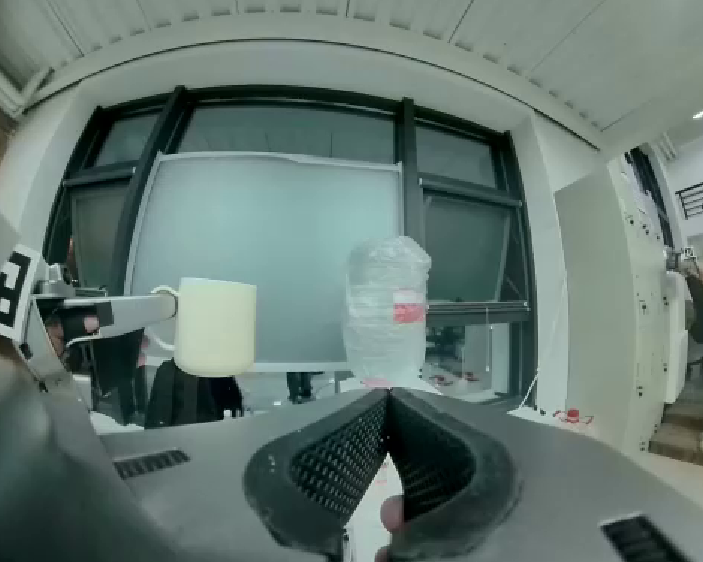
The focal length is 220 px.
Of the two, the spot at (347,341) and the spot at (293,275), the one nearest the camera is the spot at (347,341).
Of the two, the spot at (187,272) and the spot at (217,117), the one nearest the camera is the spot at (187,272).
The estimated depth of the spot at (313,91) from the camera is 1.38 meters.
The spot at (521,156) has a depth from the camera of 1.35 meters.
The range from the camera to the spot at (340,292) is 1.29 meters.
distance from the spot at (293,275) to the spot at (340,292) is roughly 0.28 meters
